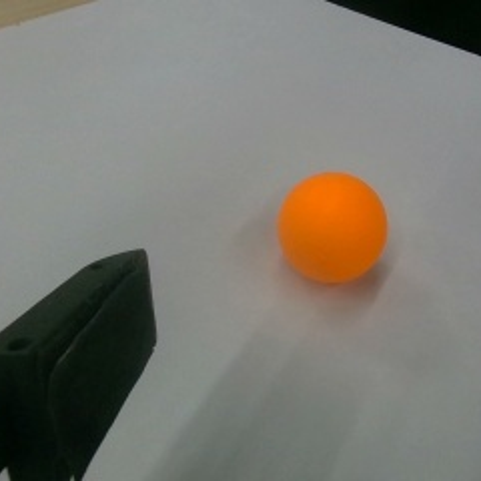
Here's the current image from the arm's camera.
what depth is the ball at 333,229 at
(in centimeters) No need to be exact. I'd say 14 centimeters.
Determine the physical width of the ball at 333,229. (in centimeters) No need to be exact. About 4 centimeters, judging by the image.
